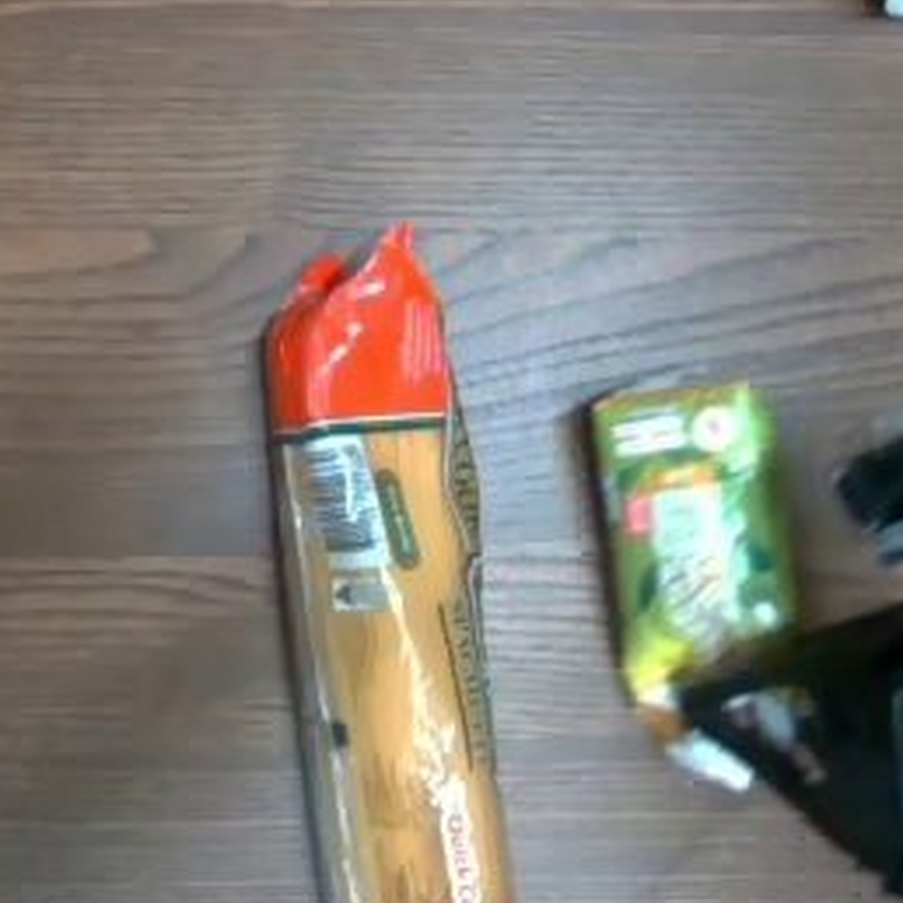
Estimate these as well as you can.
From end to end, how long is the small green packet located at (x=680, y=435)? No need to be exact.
Around 4 inches
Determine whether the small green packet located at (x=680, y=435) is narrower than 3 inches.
Yes
